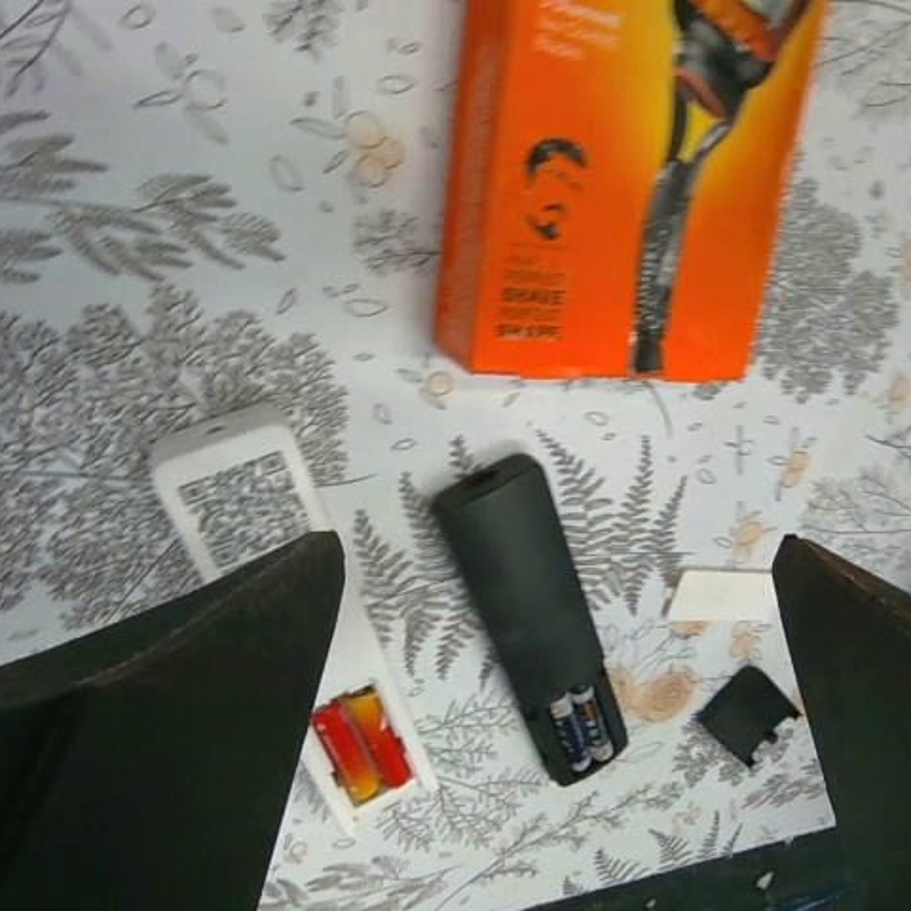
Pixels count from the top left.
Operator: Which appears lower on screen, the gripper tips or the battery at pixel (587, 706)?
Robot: the battery at pixel (587, 706)
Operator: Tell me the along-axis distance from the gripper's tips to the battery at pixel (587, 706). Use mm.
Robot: 31 millimeters
